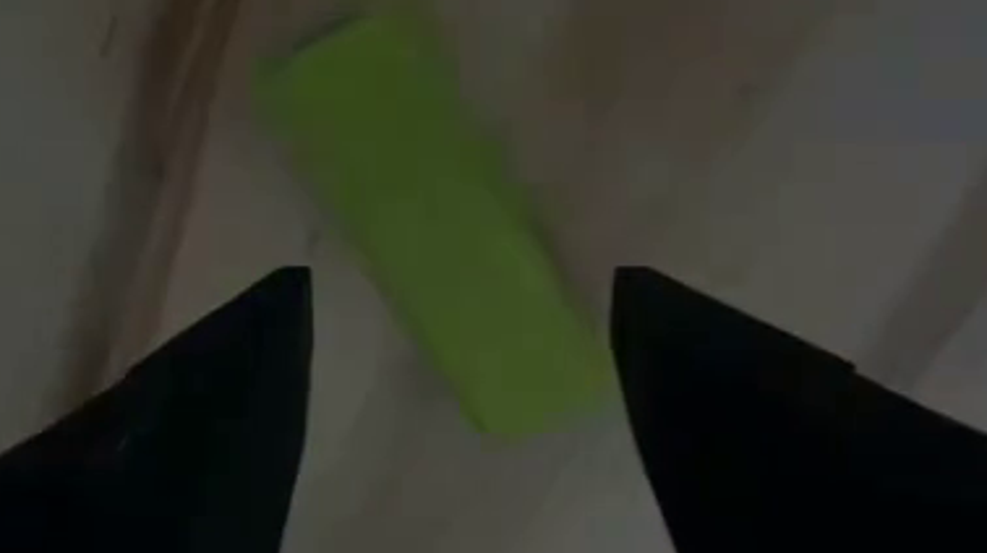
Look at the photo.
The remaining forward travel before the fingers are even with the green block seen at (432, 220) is 2.4 centimeters.
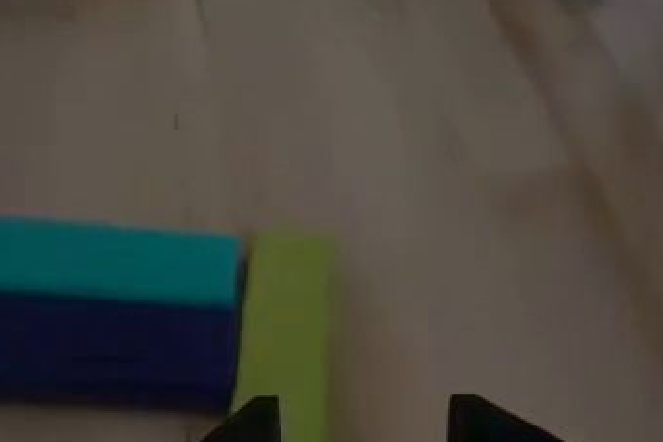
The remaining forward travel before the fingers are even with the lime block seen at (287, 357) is 5.3 centimeters.
